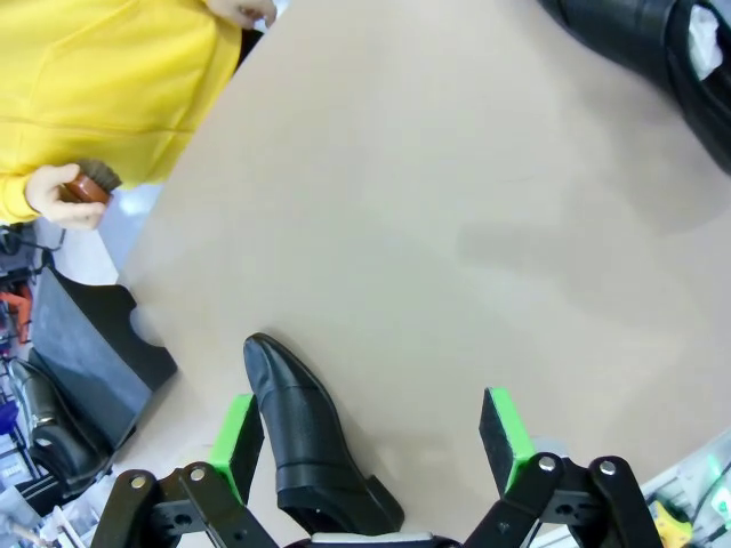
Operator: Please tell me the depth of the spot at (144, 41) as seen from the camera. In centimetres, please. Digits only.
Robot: 42.8
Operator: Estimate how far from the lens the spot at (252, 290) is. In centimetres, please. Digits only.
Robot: 44.4
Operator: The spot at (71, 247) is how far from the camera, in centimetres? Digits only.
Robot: 233.9
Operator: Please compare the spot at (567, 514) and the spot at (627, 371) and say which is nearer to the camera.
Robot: spot at (567, 514)
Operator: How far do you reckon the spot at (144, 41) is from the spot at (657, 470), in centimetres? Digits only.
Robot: 76.0
